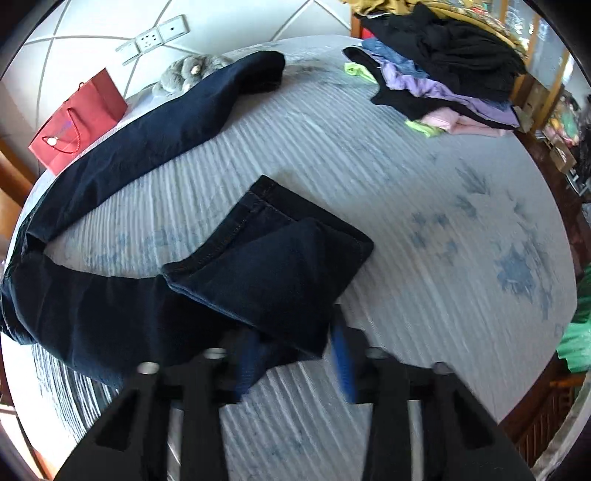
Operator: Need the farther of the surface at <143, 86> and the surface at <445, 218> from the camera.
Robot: surface at <143, 86>
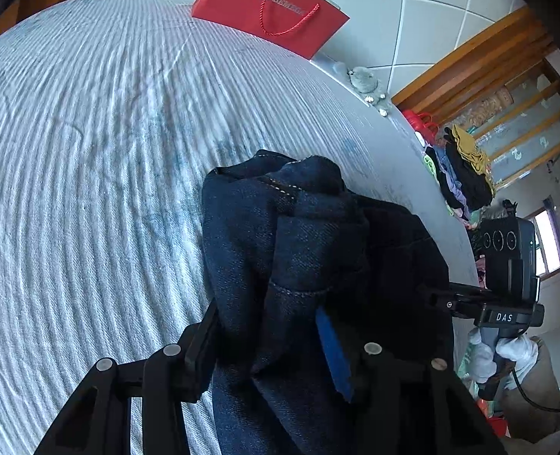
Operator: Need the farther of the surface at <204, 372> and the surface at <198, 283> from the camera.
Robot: surface at <198, 283>
